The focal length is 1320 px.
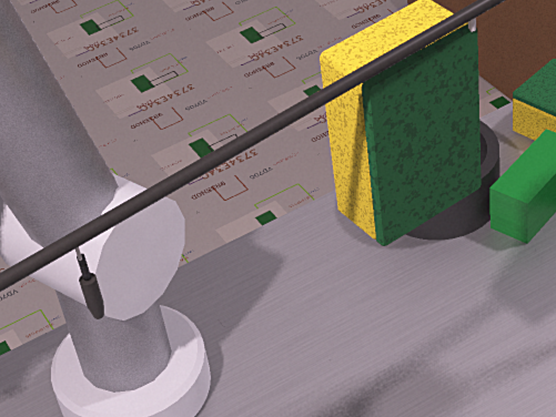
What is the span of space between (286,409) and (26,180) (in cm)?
26.4

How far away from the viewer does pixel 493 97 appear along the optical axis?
242.0 cm

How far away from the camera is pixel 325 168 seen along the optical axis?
233.2 cm

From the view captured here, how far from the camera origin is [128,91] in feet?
8.421

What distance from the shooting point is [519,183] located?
0.958 meters

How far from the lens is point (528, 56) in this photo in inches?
89.88

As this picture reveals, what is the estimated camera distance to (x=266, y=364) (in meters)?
0.914

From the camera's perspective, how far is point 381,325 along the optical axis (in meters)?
0.927

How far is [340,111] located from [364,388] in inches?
11.85

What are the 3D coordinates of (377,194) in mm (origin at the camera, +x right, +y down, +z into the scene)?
(49, -7, 651)

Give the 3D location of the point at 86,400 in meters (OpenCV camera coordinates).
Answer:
(-0.125, 0.126, 0.863)

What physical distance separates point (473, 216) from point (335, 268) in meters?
0.108

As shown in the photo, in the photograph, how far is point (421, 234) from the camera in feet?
3.222

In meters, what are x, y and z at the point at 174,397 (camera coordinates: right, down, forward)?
(-0.067, 0.123, 0.859)

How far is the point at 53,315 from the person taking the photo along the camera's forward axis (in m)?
2.146
